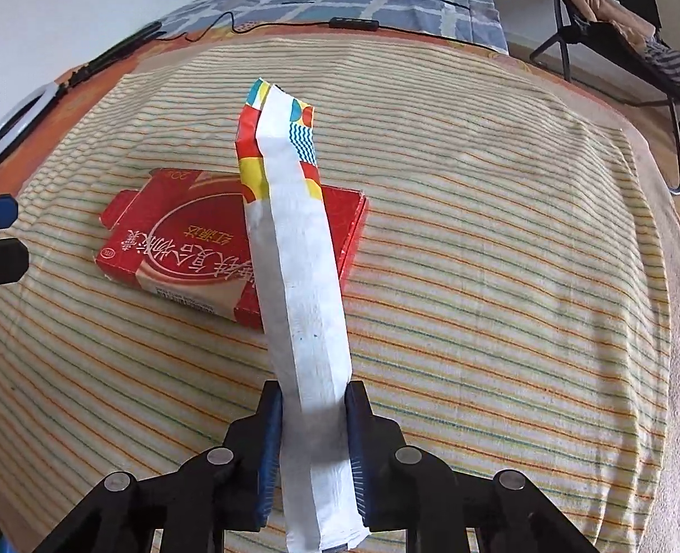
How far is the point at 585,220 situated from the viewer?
0.185m

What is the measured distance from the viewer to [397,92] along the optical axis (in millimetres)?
250

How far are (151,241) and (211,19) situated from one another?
0.725 meters

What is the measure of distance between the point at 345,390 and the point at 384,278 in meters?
0.068

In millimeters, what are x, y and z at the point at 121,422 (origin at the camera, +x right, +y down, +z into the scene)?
(-105, 70, 130)

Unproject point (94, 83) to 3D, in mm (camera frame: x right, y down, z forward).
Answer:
(-404, -343, 403)

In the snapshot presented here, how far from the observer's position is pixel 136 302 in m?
0.162

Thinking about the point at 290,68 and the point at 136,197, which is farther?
the point at 290,68

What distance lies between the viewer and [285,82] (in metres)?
0.263

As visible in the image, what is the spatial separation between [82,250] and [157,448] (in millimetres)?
149

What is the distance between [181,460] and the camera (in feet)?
0.403

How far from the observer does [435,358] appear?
0.474ft

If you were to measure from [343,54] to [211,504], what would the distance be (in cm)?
35.2

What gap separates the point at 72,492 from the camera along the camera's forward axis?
0.360ft

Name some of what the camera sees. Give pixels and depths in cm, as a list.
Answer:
- long white wrapper [304,279]: 11.8 cm
- flattened red carton [188,250]: 15.4 cm

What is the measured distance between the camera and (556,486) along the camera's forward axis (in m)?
0.110

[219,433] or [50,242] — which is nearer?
[219,433]

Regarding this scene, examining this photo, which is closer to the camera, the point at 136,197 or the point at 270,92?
the point at 270,92
